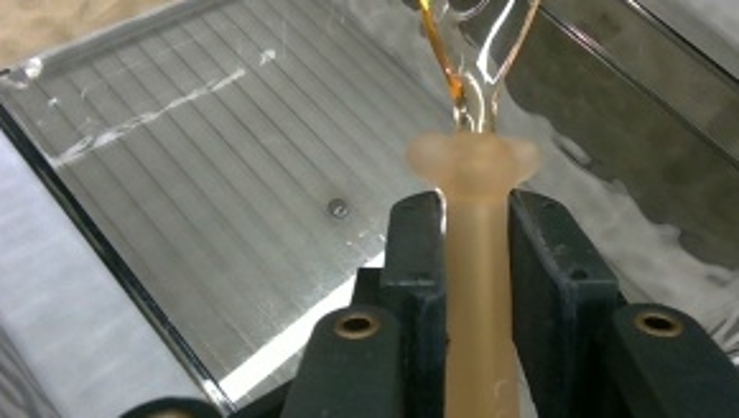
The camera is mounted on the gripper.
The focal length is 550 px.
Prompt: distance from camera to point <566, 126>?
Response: 20.2 centimeters

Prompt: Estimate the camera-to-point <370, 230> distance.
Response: 21.5 centimeters

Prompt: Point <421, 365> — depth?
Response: 7.5 centimeters

